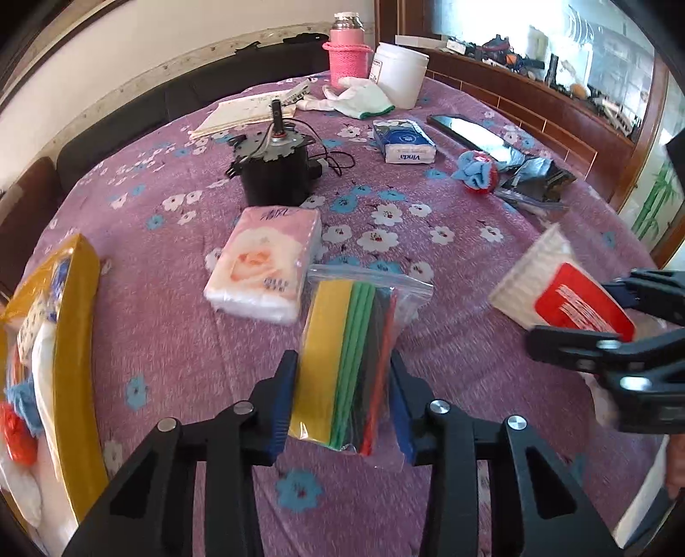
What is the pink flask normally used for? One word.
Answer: Drinking
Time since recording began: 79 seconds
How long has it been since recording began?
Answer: 79 seconds
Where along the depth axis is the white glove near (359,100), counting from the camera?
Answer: 30.8 cm
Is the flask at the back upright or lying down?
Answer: Standing upright
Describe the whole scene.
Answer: A table with a purple flowered cloth holds assorted household items, including a pink soft pack, a clear bag of colourful strips and a white tub. Black gripper fingers reach in from the bottom around the clear bag, and another gripper at the right holds a white and red packet. A dark seat and a wooden-edged counter are in the background.
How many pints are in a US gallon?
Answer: 8 pints
